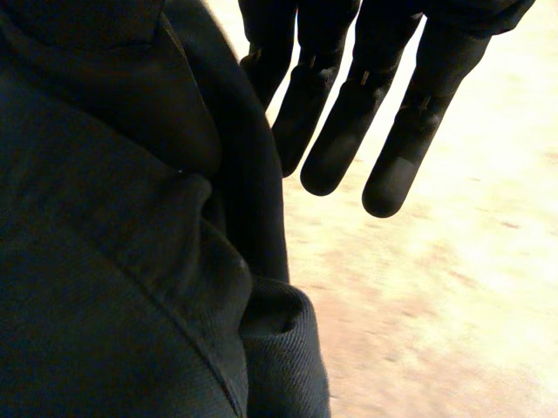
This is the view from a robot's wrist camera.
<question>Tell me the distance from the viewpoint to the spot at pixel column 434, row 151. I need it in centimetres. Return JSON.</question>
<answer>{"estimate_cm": 58.5}</answer>
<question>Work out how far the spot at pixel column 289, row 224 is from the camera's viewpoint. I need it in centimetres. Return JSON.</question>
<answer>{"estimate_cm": 51.0}</answer>
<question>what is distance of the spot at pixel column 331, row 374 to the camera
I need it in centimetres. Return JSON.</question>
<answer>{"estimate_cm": 46.7}</answer>
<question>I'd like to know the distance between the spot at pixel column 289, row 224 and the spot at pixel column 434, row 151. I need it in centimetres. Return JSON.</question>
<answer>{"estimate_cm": 28.8}</answer>
